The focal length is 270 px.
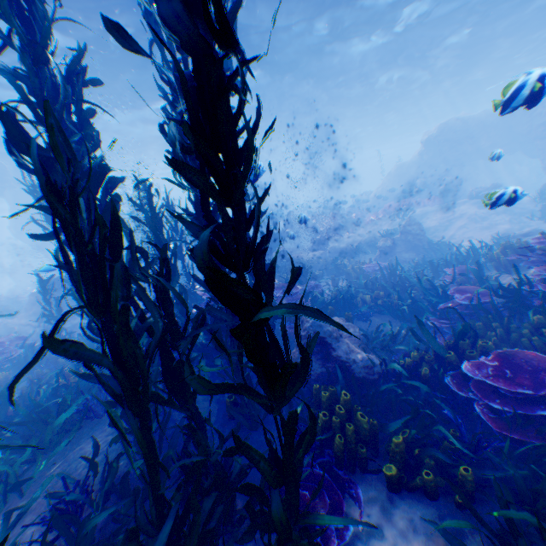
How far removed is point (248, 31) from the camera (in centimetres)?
1389

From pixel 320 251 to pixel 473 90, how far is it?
29.5 metres

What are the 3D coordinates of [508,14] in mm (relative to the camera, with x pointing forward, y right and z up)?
(16453, 14165, 15605)

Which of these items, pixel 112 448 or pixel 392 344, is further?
pixel 392 344

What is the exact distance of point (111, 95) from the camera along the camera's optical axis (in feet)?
57.8

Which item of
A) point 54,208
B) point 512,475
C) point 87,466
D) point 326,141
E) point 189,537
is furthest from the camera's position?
point 326,141

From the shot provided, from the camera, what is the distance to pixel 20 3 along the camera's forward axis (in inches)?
114

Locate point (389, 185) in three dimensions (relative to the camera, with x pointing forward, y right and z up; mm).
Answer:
(27625, 11784, 8849)

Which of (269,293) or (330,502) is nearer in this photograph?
(269,293)

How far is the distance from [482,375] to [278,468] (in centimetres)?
334

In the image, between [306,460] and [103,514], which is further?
[306,460]

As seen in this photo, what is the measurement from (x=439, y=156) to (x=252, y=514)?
3005 centimetres

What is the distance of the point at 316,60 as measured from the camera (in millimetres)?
17766

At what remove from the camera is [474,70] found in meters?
24.2

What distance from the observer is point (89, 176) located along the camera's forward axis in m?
1.86

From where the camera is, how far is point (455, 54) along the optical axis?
67.1ft

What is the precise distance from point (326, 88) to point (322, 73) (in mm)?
2791

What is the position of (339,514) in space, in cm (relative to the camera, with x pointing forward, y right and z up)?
(306, 74, -270)

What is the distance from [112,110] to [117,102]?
1.32 m

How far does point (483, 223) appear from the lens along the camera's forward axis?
52.0 feet

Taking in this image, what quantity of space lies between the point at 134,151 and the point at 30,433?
1248 inches

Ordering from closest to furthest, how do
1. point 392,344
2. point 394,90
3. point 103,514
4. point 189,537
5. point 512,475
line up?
point 189,537 → point 103,514 → point 512,475 → point 392,344 → point 394,90

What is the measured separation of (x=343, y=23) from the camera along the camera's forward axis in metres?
14.6
